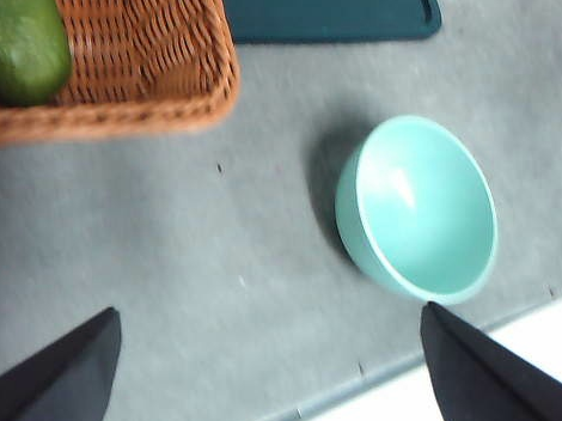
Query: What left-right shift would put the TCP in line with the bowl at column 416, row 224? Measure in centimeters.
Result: 10.6 cm right.
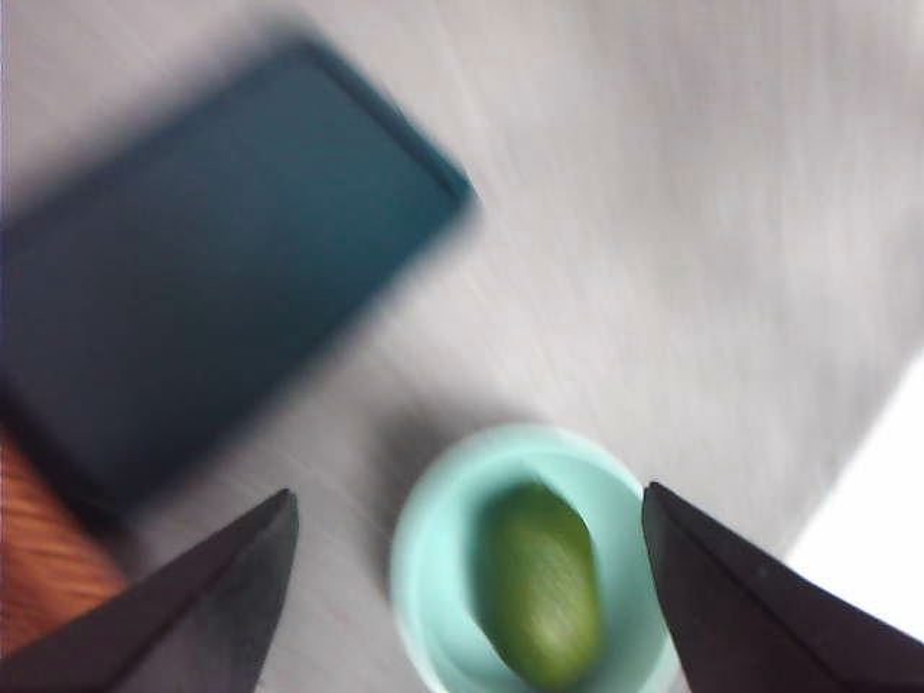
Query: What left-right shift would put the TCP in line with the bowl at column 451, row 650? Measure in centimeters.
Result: 1.1 cm left.
